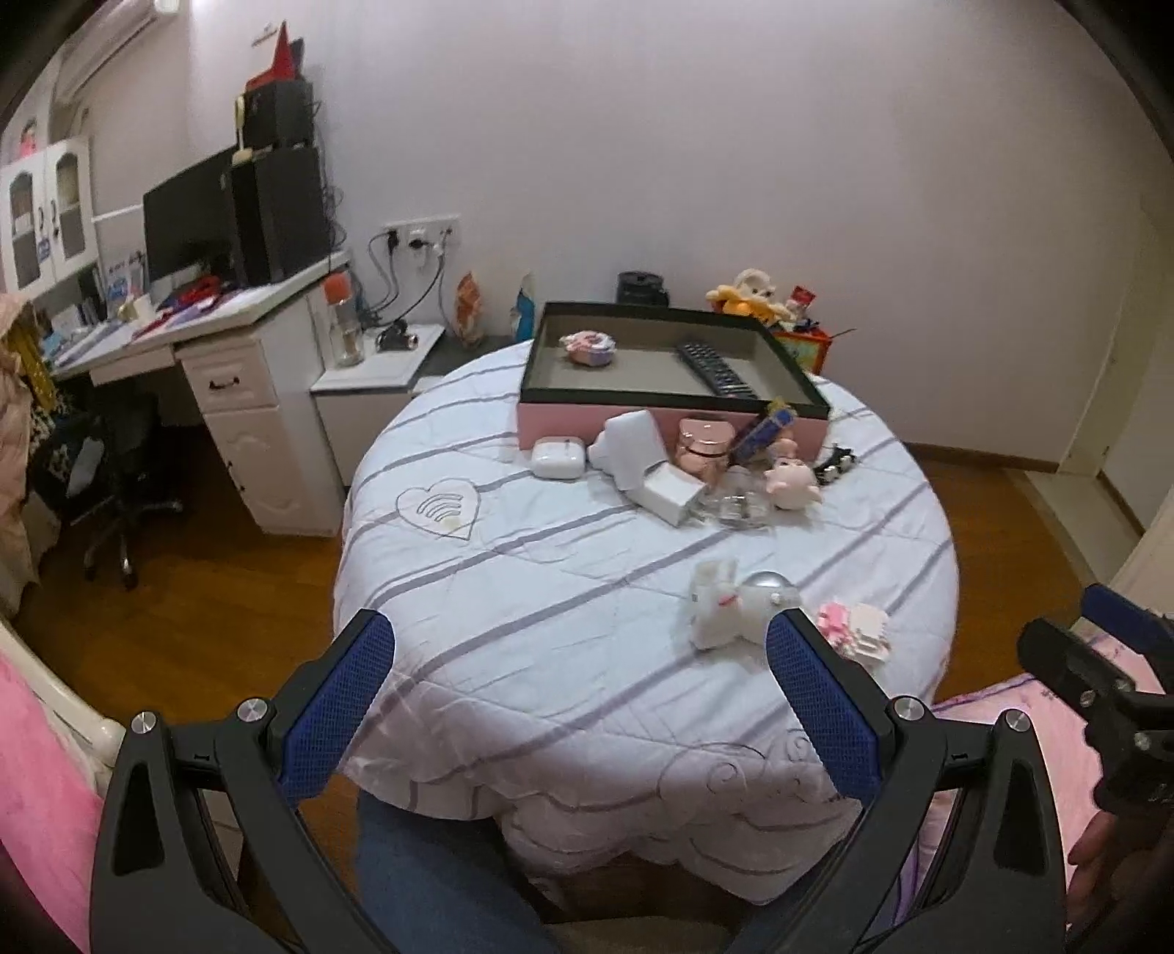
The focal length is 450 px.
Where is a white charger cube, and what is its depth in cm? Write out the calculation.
Pixel: (672, 492)
Edge pixels: (644, 478), (692, 506)
Size in pixels = √((692 - 644)² + (506 - 478)²) = 56 px
Physical size ≈ 4.2 cm
Depth = focal length · physical size / size in pixels = 450 · 4.2 / 56 = 33.8 cm
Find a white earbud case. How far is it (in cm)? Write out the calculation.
Pixel: (558, 459)
Edge pixels: (530, 458), (586, 459)
Size in pixels = √((586 - 530)² + (459 - 458)²) = 56 px
Physical size ≈ 4.5 cm
Depth = focal length · physical size / size in pixels = 450 · 4.5 / 56 = 36.2 cm
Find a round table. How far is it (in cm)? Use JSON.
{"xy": [558, 588], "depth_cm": 28.1}
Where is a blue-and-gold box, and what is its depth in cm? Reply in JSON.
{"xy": [764, 430], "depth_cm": 35.5}
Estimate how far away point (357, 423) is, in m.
1.139
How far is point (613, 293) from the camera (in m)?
1.293
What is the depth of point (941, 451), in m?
1.620
